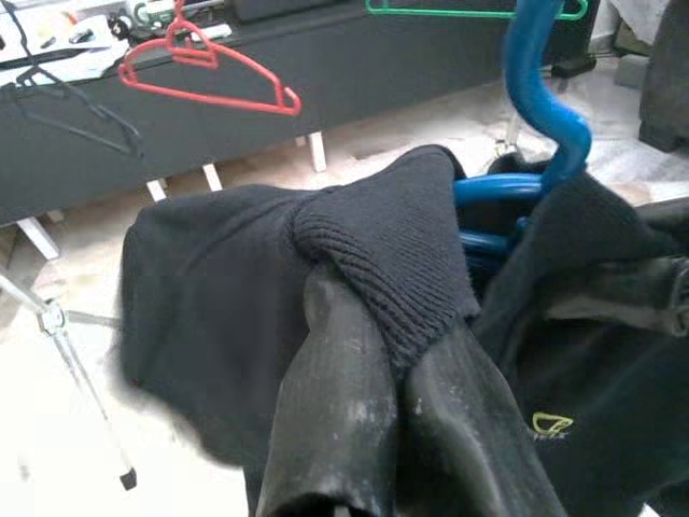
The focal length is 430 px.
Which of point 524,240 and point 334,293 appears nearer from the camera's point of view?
point 334,293

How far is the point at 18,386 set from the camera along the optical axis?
3.117ft

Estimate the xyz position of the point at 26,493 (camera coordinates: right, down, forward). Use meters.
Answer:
(-0.595, 0.429, 0.802)

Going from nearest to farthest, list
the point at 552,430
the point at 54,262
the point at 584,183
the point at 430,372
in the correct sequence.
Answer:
the point at 430,372
the point at 584,183
the point at 552,430
the point at 54,262

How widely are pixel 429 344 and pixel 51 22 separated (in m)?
1.35

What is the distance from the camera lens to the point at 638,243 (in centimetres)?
10.6

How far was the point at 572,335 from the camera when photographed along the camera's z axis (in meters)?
0.13

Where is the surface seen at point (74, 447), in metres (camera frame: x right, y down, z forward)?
(-0.536, 0.365, 0.849)

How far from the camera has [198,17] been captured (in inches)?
43.78

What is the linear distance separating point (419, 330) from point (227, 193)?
99 millimetres

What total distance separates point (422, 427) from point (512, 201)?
7.3 cm

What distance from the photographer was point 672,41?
3.828 ft

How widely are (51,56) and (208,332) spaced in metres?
1.09

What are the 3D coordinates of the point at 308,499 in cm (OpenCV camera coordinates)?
(-0.5, 3.0, 5.5)

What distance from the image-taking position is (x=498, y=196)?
0.11m

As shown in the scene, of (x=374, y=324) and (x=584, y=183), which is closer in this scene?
(x=374, y=324)

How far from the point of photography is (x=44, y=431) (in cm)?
87.7

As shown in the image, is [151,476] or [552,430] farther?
[151,476]

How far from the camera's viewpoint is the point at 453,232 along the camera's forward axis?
85 millimetres

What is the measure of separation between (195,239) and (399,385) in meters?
0.11

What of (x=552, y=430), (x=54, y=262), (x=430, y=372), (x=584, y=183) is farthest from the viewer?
(x=54, y=262)

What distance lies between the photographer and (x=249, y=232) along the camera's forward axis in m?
0.12

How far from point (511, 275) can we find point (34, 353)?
47.14 inches
